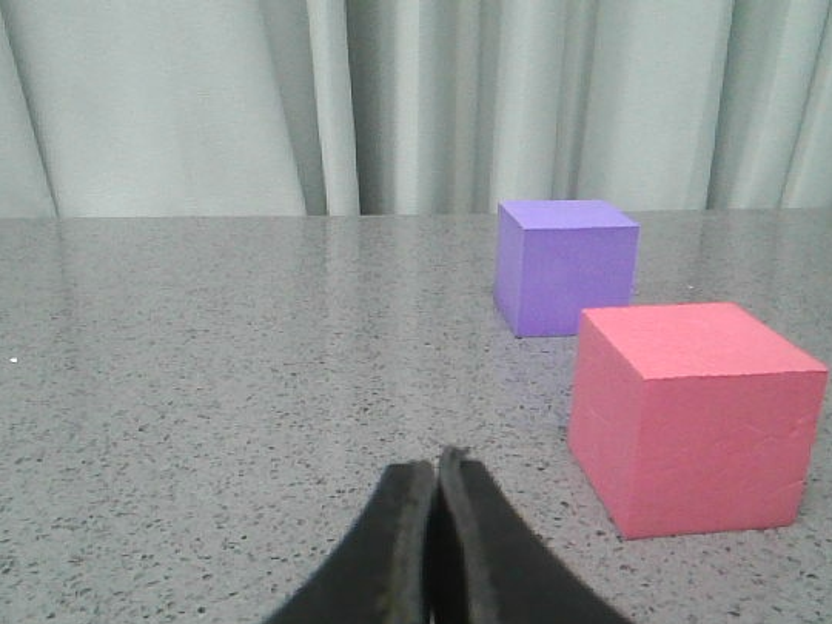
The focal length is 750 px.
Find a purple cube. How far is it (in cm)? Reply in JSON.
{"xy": [566, 253], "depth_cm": 38.4}
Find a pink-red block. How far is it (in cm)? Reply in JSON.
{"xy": [697, 404], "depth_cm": 23.0}
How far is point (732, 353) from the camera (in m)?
0.241
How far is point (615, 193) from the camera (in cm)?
67.8
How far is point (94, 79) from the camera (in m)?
0.581
